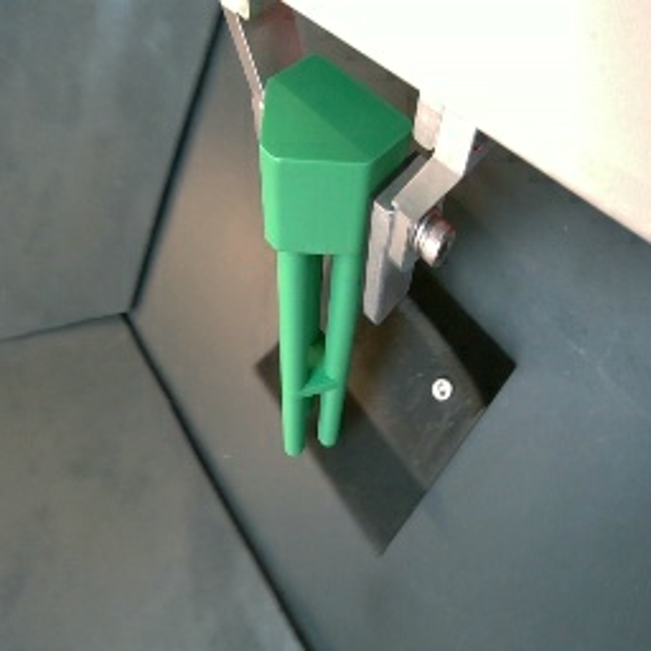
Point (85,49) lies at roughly 310 mm from the camera.
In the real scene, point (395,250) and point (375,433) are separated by 154 mm, point to point.
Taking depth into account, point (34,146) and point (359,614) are 390 mm apart.
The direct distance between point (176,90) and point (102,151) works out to 79 mm.
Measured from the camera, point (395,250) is 114 mm away.
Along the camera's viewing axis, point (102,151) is 342 mm out.
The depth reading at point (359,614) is 280 mm.
